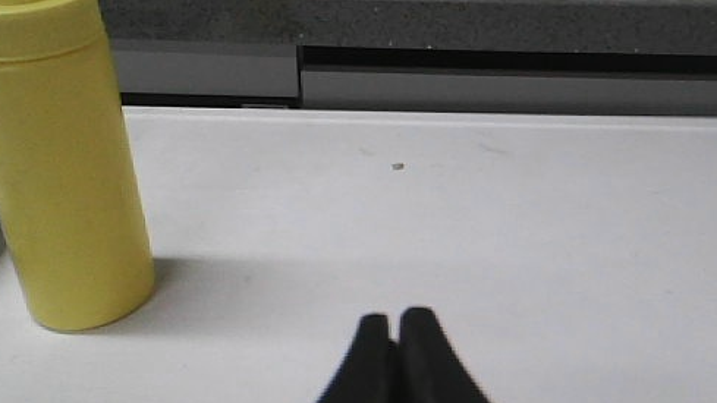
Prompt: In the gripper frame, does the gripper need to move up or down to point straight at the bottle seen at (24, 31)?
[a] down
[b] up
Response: [b]

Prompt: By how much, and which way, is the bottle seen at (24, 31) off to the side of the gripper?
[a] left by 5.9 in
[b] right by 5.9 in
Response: [a]

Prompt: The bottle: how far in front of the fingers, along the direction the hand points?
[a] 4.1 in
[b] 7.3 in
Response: [b]

